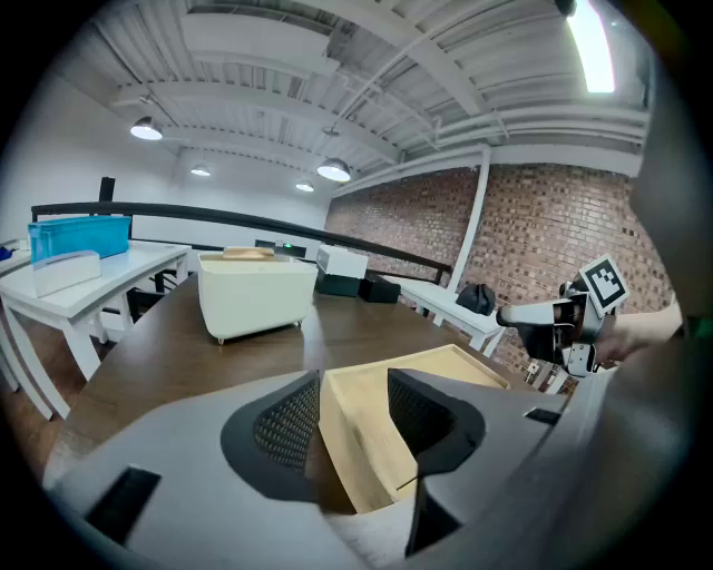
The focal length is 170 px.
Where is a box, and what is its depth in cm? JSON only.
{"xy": [374, 290], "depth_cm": 61.8}
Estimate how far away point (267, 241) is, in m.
5.151
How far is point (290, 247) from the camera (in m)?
5.538
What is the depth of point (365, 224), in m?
3.826
